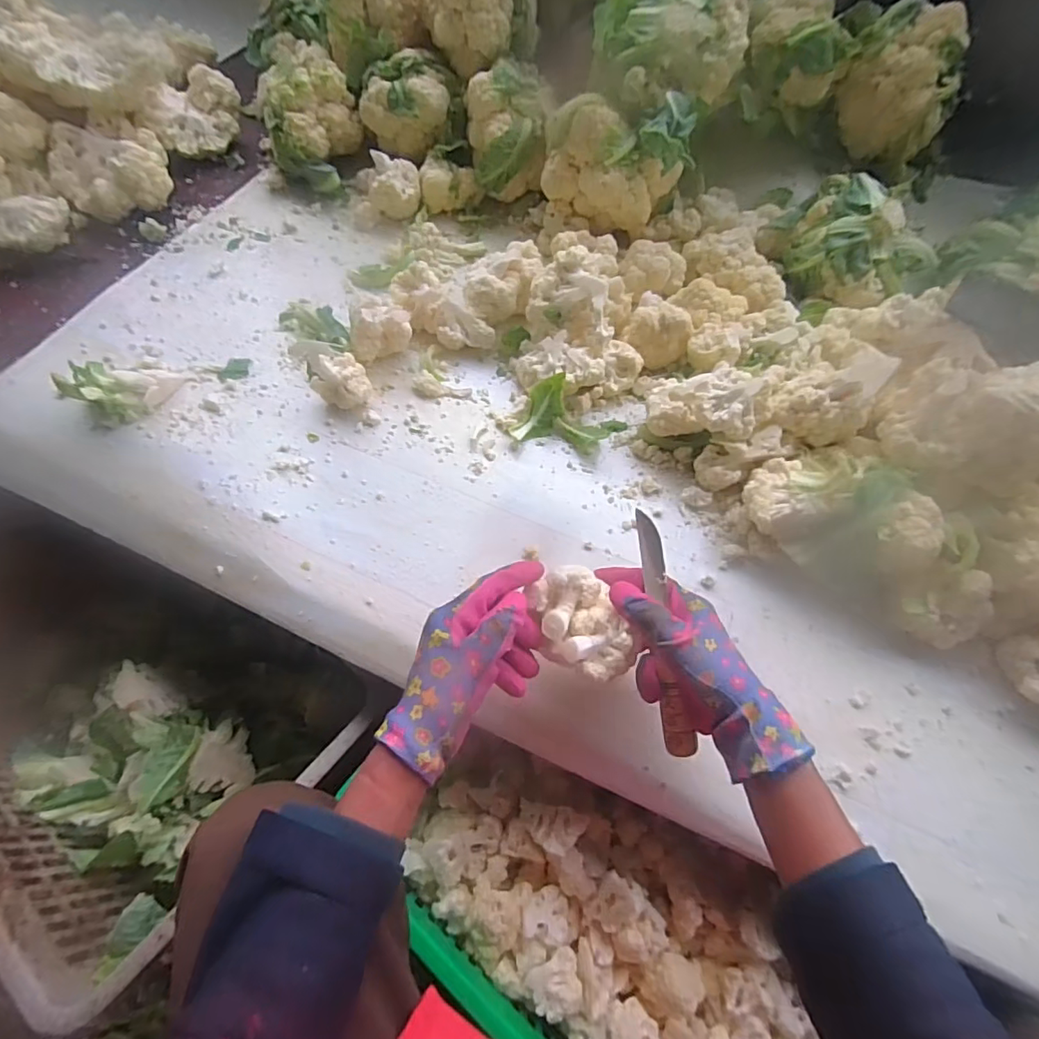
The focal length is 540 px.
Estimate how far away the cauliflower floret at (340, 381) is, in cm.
60.4
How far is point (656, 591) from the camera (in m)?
0.410
